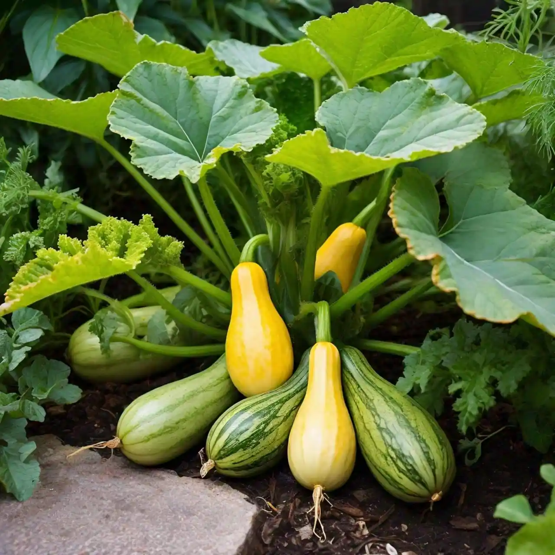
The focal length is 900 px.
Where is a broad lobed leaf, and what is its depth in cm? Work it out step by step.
Location: (380, 132)
Edge pixels: (268, 156), (475, 110)
Size in pixels = √((475 - 268)² + (156 - 110)²) = 212 px
True size ≈ 21.4 cm
Distance = focal length · true size / size in pixels = 900 · 21.4 / 212 = 90.8 cm
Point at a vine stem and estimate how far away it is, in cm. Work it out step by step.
Location: (167, 208)
Edge pixels: (102, 140), (228, 275)
Size in pixels = √((228 - 102)² + (275 - 140)²) = 185 px
True size ≈ 22.7 cm
Distance = focal length · true size / size in pixels = 900 · 22.7 / 185 = 110.4 cm
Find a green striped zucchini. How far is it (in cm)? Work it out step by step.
Location: (396, 434)
Edge pixels: (341, 350), (438, 500)
Size in pixels = √((438 - 341)² + (500 - 350)²) = 179 px
True size ≈ 17.9 cm
Distance = focal length · true size / size in pixels = 900 · 17.9 / 179 = 90.0 cm
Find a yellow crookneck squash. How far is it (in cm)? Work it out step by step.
Location: (322, 429)
Edge pixels: (324, 536), (326, 341)
Size in pixels = √((326 - 324)² + (536 - 341)²) = 195 px
True size ≈ 19.6 cm
Distance = focal length · true size / size in pixels = 900 · 19.6 / 195 = 90.5 cm
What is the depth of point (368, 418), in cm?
92.3
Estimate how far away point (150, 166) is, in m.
0.905
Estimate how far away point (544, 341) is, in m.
0.908
